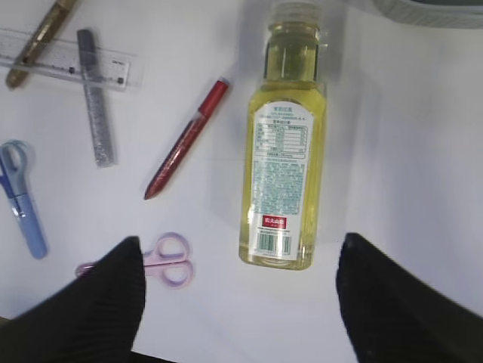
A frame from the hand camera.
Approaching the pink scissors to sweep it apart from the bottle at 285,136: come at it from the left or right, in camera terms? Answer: Right
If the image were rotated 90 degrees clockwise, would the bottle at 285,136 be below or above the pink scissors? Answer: Below
